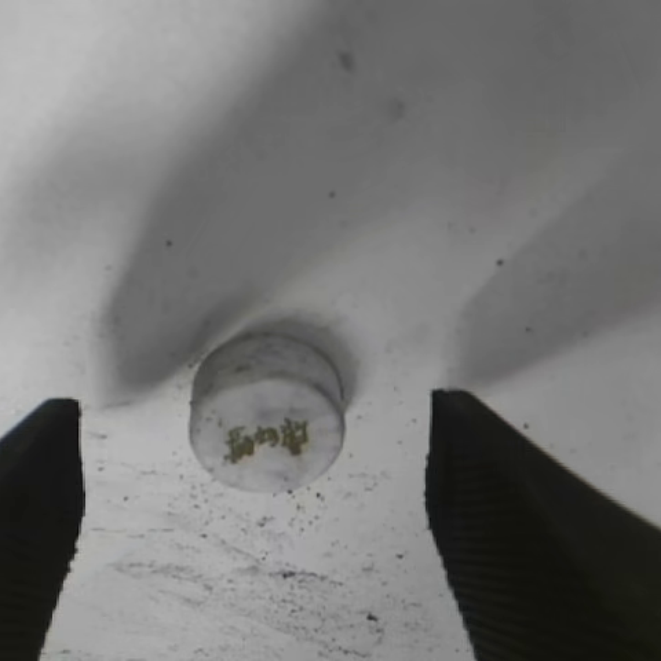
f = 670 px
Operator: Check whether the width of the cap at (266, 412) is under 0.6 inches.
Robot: No.
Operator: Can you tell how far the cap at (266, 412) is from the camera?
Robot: Approx. 0.118 meters.
